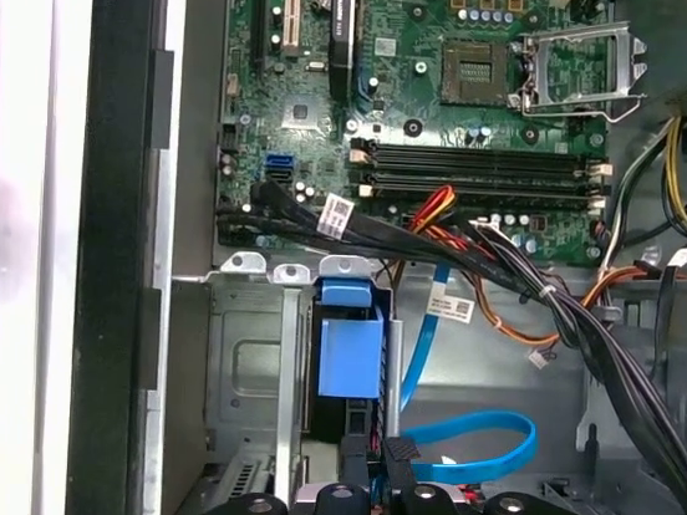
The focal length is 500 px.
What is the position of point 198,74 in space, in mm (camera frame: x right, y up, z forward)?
(-71, 90, 244)

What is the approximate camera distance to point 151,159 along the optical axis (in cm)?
15.5

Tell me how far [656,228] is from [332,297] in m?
0.264

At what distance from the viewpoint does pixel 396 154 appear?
1.000ft

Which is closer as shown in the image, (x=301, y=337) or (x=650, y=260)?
(x=301, y=337)

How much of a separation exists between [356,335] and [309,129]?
18.1 cm

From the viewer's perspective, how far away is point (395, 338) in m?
0.177

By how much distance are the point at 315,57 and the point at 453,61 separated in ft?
0.288

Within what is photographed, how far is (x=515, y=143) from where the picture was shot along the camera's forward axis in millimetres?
316

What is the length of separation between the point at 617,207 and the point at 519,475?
0.186 meters

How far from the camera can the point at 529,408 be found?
1.063ft

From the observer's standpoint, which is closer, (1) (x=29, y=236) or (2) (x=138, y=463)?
(2) (x=138, y=463)

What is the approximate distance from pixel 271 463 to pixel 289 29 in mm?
265

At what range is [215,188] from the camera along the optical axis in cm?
30.7

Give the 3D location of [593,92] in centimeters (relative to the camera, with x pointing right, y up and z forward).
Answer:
(16.0, 10.6, 31.7)

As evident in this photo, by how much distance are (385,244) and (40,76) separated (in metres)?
0.265

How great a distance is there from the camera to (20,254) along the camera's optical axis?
0.324 metres

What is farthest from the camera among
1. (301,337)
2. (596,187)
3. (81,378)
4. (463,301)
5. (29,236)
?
(29,236)

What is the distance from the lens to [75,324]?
0.148m

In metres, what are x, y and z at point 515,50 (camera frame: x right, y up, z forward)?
(0.110, 0.133, 0.318)

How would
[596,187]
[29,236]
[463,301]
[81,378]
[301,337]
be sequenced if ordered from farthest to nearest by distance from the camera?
[29,236]
[596,187]
[463,301]
[301,337]
[81,378]

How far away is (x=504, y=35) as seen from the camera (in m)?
0.318

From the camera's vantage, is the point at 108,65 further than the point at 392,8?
No
